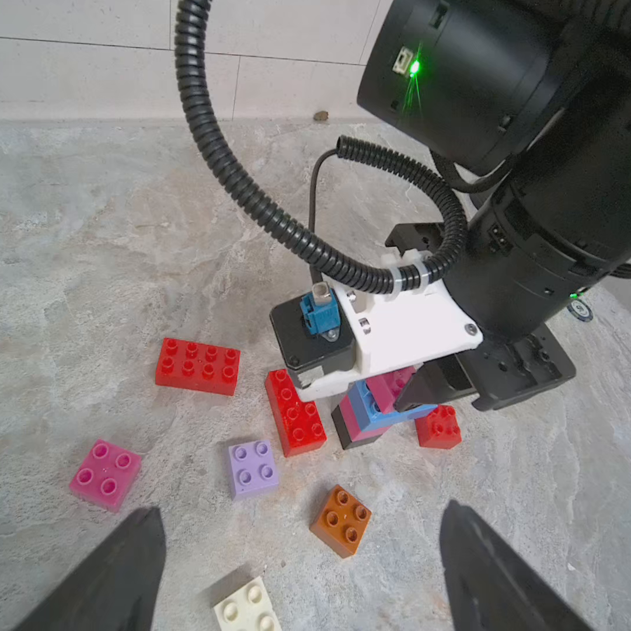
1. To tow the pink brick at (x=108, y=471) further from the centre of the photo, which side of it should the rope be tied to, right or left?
left
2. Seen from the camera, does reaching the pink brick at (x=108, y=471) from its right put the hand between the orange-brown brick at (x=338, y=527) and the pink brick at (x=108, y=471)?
yes
